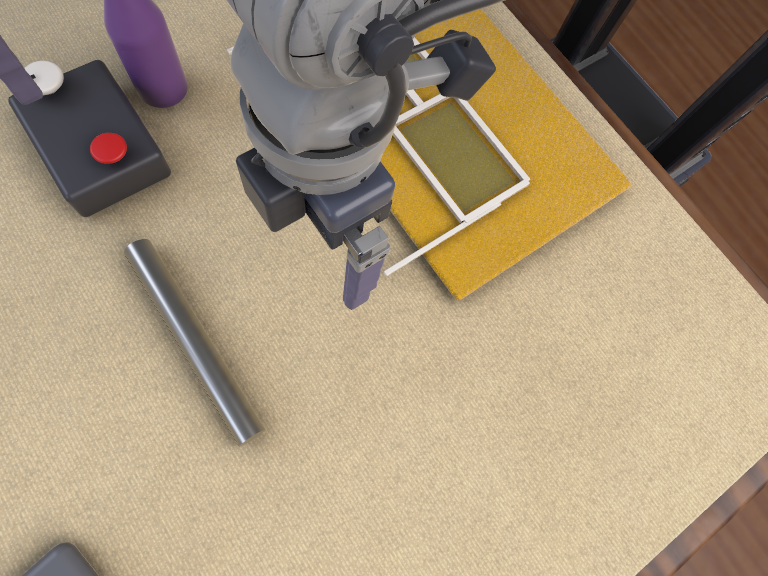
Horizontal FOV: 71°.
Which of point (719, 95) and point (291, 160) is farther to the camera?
point (719, 95)

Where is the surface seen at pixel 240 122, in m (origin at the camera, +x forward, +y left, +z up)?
(0.661, 0.176, 0.202)

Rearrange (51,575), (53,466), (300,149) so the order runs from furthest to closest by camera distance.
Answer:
(53,466)
(51,575)
(300,149)

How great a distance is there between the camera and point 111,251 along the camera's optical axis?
0.594 m

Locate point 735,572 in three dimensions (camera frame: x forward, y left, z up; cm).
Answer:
(125.7, -81.8, -66.2)

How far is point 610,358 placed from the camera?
2.021 ft

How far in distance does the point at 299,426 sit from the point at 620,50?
168.8 centimetres

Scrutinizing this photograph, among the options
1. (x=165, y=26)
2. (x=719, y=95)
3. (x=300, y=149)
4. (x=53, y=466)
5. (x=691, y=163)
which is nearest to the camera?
(x=300, y=149)

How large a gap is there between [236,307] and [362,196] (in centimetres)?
36.6

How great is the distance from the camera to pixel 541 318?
24.50 inches

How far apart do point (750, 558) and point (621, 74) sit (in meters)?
1.202

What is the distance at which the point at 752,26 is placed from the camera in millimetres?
1809

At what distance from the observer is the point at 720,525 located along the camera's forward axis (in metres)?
0.579

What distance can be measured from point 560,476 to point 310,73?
1.714ft

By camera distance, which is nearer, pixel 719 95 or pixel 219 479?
pixel 219 479

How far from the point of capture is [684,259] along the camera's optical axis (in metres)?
0.666

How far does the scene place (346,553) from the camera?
52.5 cm

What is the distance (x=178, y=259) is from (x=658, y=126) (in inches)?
47.19

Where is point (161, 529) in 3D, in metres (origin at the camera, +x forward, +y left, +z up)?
(0.515, 0.212, -0.230)

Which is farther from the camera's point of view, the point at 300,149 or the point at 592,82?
the point at 592,82

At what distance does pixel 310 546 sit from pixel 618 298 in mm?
438

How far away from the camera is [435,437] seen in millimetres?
568

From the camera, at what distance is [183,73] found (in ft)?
2.110
